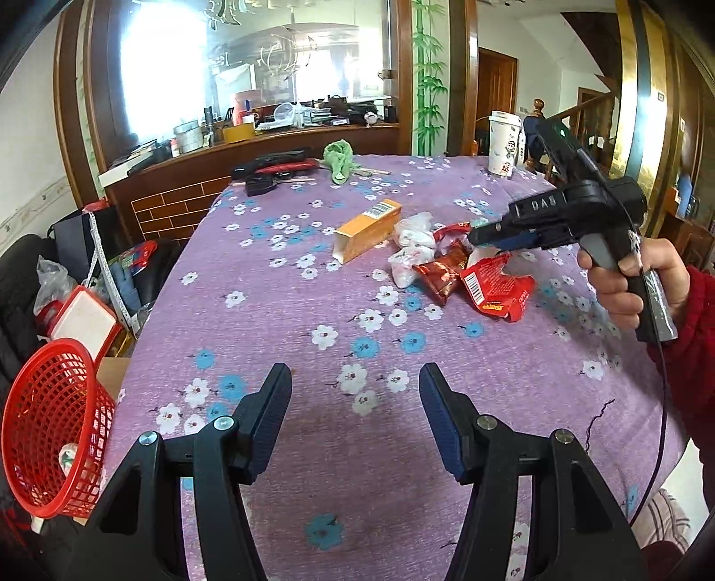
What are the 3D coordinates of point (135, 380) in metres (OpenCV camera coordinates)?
(-0.208, 0.078, 0.189)

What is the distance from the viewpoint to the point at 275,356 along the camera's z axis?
21.8 centimetres

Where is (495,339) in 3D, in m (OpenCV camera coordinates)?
(0.126, 0.038, 0.224)

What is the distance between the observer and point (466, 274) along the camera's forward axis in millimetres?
252

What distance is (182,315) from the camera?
0.834 feet

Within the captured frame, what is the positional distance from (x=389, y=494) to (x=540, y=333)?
202 millimetres

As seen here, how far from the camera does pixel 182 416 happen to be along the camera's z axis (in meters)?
0.169

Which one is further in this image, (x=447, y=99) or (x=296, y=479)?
(x=447, y=99)

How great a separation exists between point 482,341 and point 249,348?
8.09 inches

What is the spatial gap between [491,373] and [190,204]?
104.7 cm

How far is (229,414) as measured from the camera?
17.7cm

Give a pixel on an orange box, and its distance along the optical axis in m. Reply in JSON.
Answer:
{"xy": [368, 228], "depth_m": 0.301}

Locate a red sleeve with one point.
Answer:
[700, 343]

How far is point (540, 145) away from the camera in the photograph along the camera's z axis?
2084mm

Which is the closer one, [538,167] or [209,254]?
[209,254]

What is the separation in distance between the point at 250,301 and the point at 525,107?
535.2cm

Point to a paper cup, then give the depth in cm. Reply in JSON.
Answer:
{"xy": [502, 143], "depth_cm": 55.5}

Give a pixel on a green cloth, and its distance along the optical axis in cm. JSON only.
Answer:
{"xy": [339, 161], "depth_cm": 56.5}

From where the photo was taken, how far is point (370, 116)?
71.7cm

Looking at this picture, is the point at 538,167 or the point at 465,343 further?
the point at 538,167

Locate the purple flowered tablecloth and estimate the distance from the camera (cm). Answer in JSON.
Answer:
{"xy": [313, 291], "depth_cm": 28.0}

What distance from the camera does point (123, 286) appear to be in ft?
2.177

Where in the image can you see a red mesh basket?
(49, 425)
